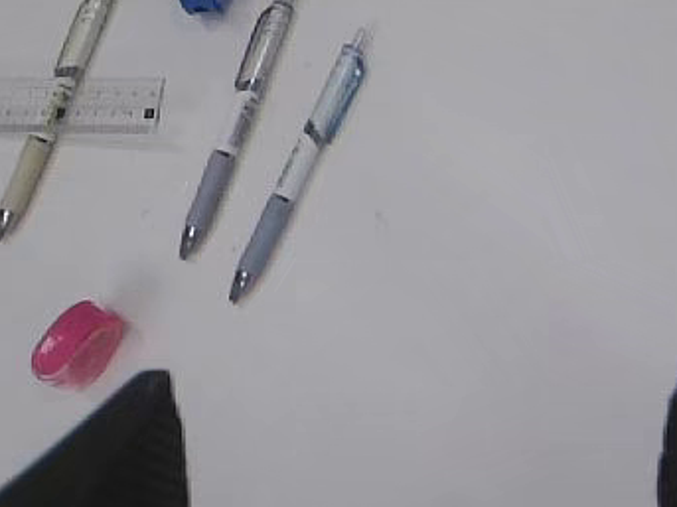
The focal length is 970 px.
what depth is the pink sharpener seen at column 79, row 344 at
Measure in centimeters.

45.8

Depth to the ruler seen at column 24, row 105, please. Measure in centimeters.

51.5

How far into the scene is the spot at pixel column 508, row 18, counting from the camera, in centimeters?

47.3

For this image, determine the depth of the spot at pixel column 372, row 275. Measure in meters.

0.465

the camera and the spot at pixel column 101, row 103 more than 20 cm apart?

yes

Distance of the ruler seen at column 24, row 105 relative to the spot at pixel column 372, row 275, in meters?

0.204

